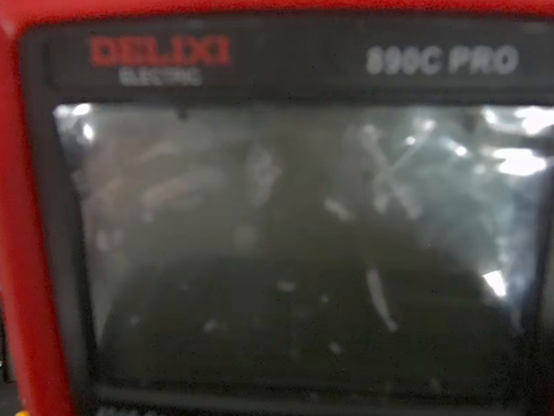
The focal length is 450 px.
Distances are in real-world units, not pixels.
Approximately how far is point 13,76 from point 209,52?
0.023 meters

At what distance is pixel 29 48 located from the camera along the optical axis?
0.052 m

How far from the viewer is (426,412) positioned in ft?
0.188

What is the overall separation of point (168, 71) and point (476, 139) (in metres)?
0.034

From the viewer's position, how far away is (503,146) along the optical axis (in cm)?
4.7

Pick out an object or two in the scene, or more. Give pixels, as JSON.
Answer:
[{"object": "red multimeter", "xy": [315, 228]}]

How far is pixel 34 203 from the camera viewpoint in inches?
2.25

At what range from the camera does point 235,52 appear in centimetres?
4.8

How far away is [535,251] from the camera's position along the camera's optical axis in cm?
5.1

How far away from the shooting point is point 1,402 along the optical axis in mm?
193

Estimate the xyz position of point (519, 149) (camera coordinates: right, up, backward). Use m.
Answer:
(0.026, 0.006, -0.047)

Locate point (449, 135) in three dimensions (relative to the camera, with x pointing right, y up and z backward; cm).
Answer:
(1.9, 0.7, -4.8)

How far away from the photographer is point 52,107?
53 mm
